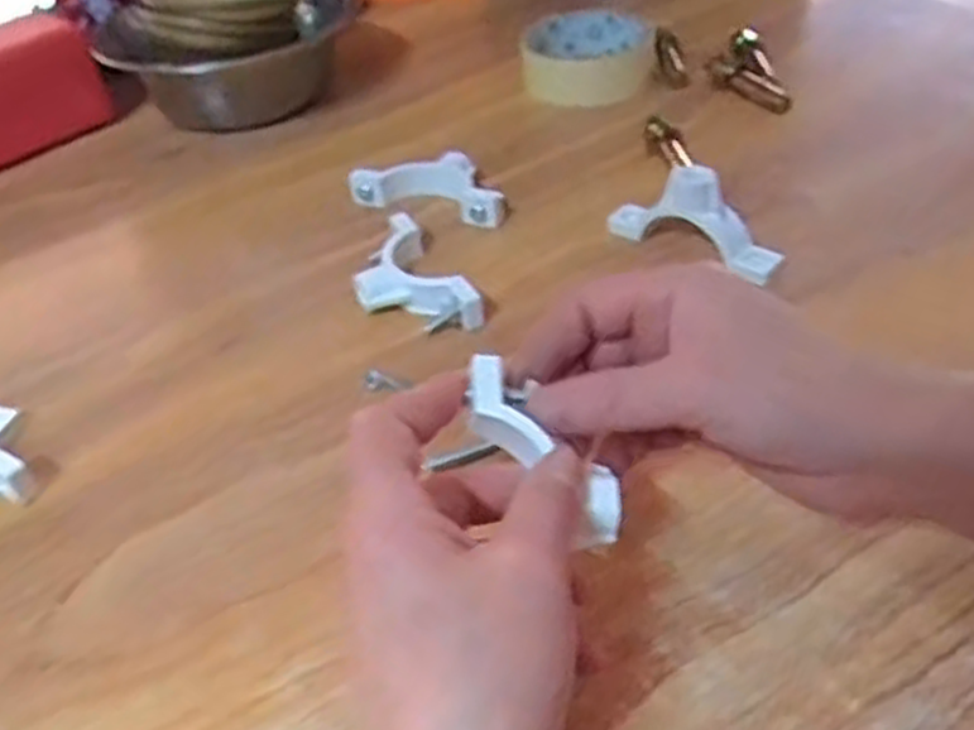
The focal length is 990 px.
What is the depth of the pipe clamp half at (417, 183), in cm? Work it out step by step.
Edge pixels: (349, 174), (506, 203)
True span ≈ 8.7 cm
Span in pixels = √((506 - 349)² + (203 - 174)²) = 160 px
Distance from the camera = focal length · true span / span in pixels = 990 · 8.7 / 160 = 53.8 cm
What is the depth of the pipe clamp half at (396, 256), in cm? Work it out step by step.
Edge pixels: (388, 219), (483, 324)
True span ≈ 6.7 cm
Span in pixels = √((483 - 388)² + (324 - 219)²) = 142 px
Distance from the camera = focal length · true span / span in pixels = 990 · 6.7 / 142 = 46.7 cm
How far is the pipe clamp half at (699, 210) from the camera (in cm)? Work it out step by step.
Edge pixels: (622, 205), (783, 260)
True span ≈ 8.0 cm
Span in pixels = √((783 - 622)² + (260 - 205)²) = 170 px
Distance from the camera = focal length · true span / span in pixels = 990 · 8.0 / 170 = 46.6 cm
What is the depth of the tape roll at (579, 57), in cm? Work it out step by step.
Edge pixels: (521, 57), (655, 57)
True span ≈ 8.8 cm
Span in pixels = 655 - 521 = 134 px
Distance from the camera = focal length · true span / span in pixels = 990 · 8.8 / 134 = 65.0 cm
